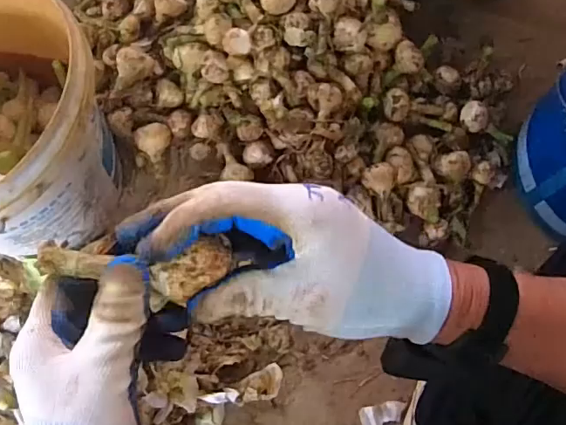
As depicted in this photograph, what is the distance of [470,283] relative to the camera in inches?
11.55

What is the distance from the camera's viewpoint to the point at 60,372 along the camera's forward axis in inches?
9.58

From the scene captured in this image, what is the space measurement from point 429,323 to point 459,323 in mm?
19

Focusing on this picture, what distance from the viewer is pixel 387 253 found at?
285 mm

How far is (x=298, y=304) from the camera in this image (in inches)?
10.76

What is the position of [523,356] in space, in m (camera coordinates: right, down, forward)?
(0.150, 0.087, 0.300)

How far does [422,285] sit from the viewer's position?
0.285 m

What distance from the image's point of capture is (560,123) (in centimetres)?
82.1

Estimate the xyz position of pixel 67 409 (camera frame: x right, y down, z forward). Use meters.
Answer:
(-0.101, 0.097, 0.234)

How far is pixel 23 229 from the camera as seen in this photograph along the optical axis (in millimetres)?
603

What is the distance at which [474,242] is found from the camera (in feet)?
2.873

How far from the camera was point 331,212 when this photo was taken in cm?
26.9

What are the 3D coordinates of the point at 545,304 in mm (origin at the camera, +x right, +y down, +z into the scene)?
(160, 55, 294)
